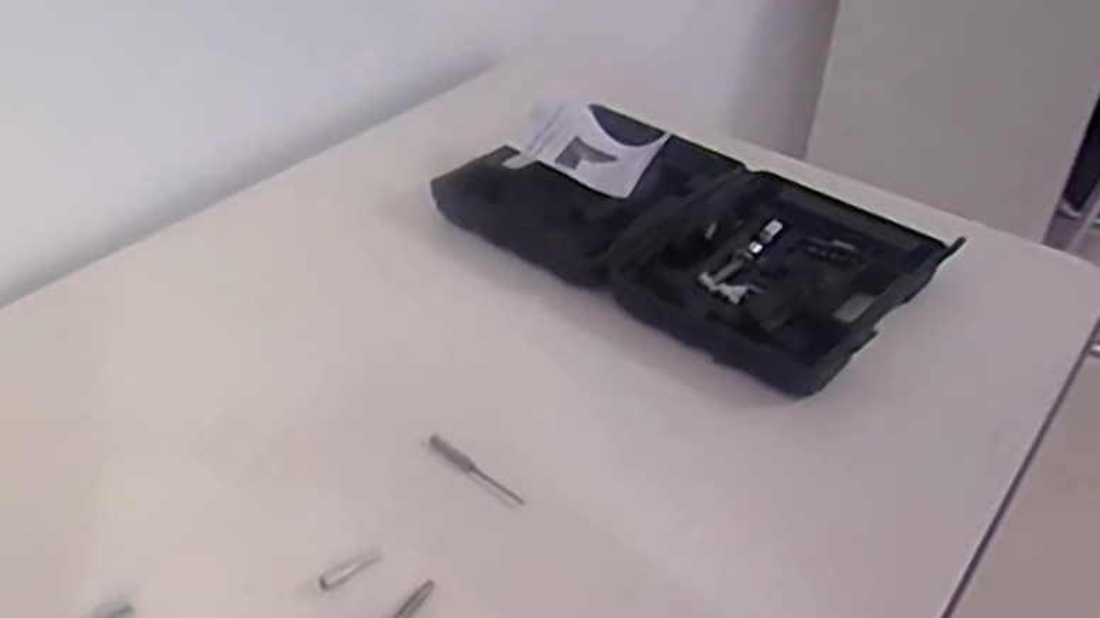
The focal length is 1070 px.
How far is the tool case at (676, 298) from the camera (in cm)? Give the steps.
Endpoints: (435, 178), (876, 335)
Physical size ≈ 35.0 cm
Apparent size = √((876 − 435)² + (335 − 178)²) = 468 px
Distance = focal length × physical size ÷ apparent size = 1070 × 35.0 ÷ 468 = 80.0 cm
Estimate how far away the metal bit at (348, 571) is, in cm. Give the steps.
Endpoints: (318, 586), (380, 550)
Physical size ≈ 3.7 cm
Apparent size = √((380 − 318)² + (586 − 550)²) = 72 px
Distance = focal length × physical size ÷ apparent size = 1070 × 3.7 ÷ 72 = 55.0 cm
